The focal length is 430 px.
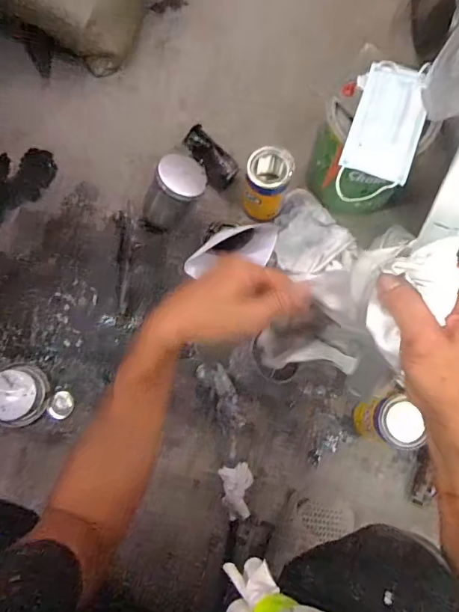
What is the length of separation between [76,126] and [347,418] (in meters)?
0.722

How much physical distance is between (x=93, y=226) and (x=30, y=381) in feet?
0.968

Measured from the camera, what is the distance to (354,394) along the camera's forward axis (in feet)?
2.358

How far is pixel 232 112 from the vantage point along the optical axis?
0.889 metres

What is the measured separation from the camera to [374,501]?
69.7 cm

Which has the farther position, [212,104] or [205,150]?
[212,104]

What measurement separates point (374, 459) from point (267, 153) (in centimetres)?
52.0

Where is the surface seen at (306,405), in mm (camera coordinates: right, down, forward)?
(127, 165, 714)

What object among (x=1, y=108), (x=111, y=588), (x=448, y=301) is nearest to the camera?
(x=448, y=301)

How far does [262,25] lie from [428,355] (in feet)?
2.949

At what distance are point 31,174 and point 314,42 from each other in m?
0.647

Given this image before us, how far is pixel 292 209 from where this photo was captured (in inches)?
30.38

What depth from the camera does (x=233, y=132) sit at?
87.1 cm

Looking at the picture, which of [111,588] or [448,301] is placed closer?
[448,301]

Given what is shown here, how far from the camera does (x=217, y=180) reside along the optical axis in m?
0.780

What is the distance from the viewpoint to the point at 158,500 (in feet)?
2.368

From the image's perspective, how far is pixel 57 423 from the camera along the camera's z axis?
71.6cm

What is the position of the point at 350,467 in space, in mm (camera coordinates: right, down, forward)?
(200, 266, 710)

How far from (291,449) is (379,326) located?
16.97 inches

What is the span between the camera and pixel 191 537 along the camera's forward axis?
692 millimetres

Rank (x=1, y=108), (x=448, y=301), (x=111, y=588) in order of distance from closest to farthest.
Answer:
(x=448, y=301) < (x=111, y=588) < (x=1, y=108)

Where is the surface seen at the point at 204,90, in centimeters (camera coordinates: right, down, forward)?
(-5.1, -44.1, 88.6)

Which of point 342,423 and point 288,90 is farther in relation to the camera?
point 288,90
